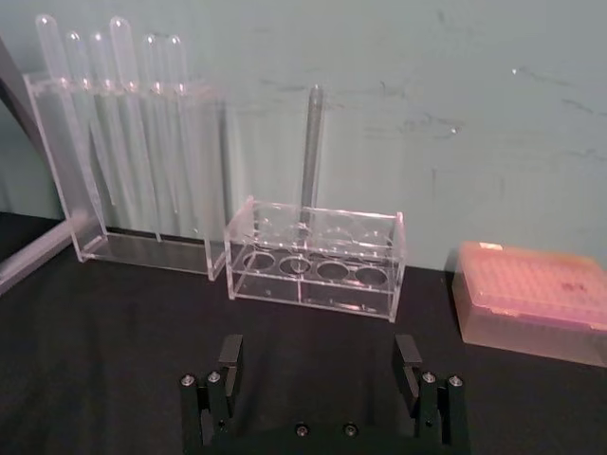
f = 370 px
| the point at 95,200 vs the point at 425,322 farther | point at 95,200 |
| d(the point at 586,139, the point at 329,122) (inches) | 8.7 |
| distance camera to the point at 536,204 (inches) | 13.7 |
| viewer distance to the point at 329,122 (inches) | 13.8 |
